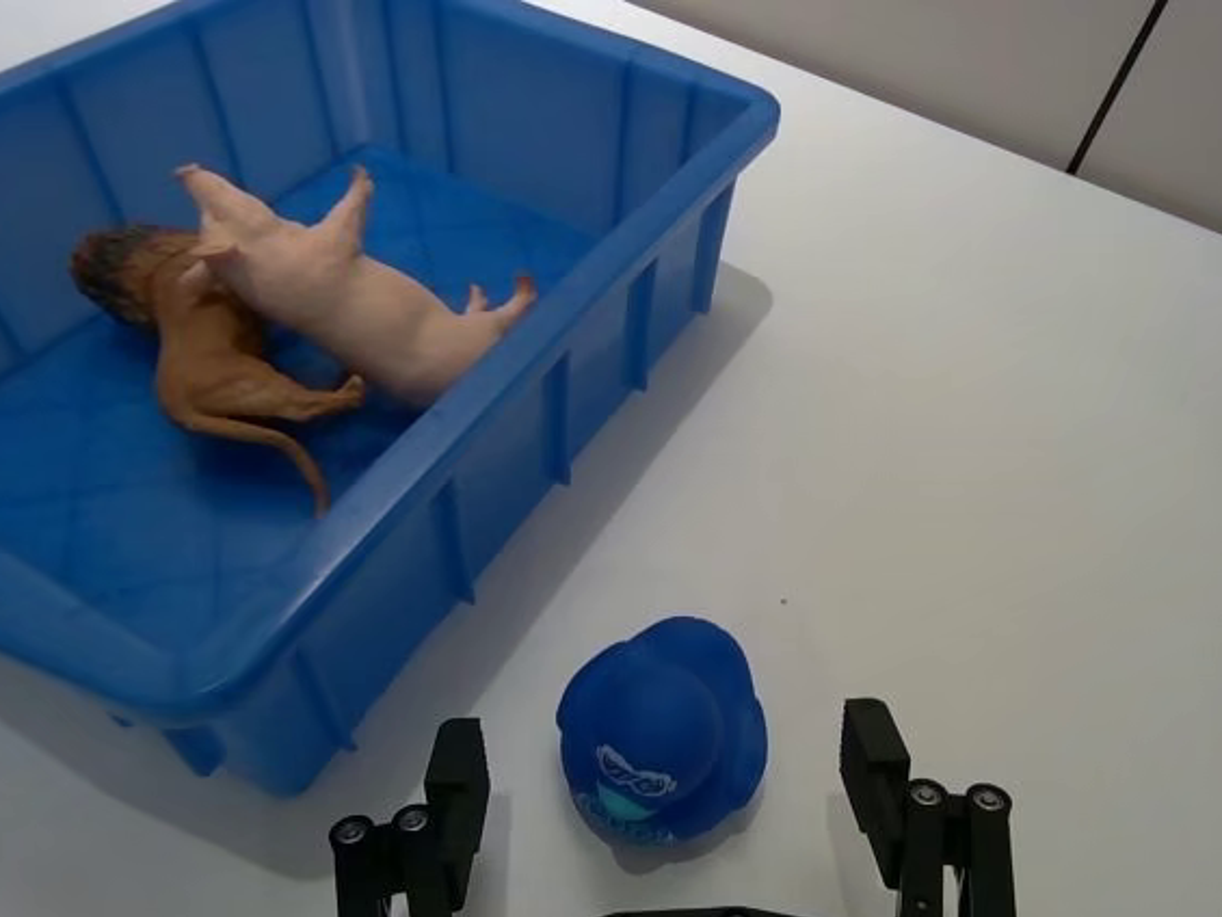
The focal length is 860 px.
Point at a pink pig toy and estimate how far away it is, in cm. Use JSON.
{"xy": [364, 280], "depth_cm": 22.4}
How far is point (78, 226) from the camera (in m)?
0.25
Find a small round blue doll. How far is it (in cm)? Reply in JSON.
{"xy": [662, 729], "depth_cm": 16.9}
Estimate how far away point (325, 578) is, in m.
0.15
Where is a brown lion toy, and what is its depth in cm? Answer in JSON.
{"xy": [200, 349], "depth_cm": 22.2}
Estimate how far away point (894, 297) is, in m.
0.32
